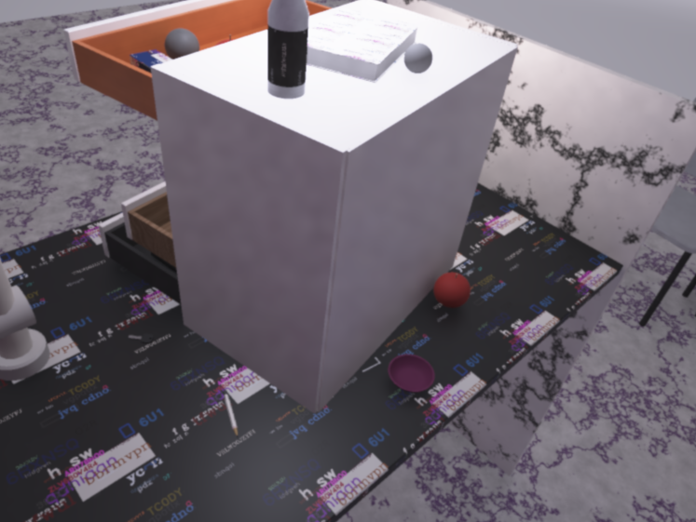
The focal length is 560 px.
Okay, the book at pixel (359, 44) versus the point at (498, 347): which one's closer to the camera?
The nearer one is the book at pixel (359, 44).
Estimate the distance that separates the ball at pixel (418, 58) and the bowl at pixel (411, 373).
About 52.4 centimeters.
Work out whether the bowl at pixel (411, 373) or the point at (309, 360) is the more distant one.
It's the bowl at pixel (411, 373).
Of the two, the point at (82, 59) and the point at (51, 306), which is closest to the camera?
The closer one is the point at (82, 59).
Would you say the point at (614, 263) is behind the ball at pixel (418, 58), depth-wise, from the camera's view? True or false?
true
